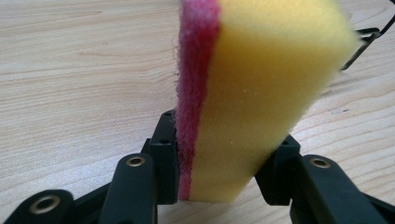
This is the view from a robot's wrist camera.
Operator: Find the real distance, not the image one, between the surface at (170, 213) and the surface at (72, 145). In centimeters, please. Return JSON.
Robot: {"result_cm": 7.3}
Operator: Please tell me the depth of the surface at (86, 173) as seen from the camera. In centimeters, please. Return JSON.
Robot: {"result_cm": 12.4}
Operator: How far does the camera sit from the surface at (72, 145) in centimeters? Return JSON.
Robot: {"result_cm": 13.3}
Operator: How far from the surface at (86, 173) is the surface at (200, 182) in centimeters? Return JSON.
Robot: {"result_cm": 7.7}
